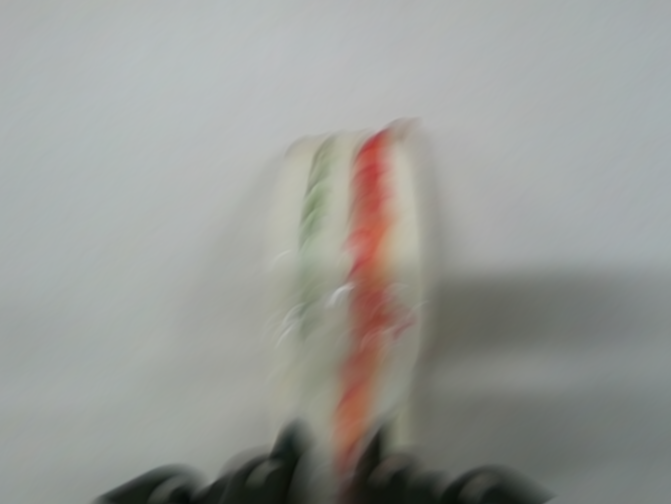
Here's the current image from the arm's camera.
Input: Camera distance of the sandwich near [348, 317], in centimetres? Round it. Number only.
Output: 14
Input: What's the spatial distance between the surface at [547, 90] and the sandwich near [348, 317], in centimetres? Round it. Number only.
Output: 13
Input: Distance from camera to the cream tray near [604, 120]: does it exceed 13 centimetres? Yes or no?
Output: Yes
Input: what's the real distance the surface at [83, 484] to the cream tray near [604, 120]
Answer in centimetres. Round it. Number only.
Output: 27
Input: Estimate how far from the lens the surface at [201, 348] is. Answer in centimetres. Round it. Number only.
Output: 23
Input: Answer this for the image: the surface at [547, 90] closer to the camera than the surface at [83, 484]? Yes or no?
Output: Yes
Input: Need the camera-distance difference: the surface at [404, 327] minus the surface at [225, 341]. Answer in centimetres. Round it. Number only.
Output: -9
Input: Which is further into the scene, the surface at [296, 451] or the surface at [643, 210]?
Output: surface at [643, 210]
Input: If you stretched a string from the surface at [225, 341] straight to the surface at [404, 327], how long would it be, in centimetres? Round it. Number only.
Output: 11
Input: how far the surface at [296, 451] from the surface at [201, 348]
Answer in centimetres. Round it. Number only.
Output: 11
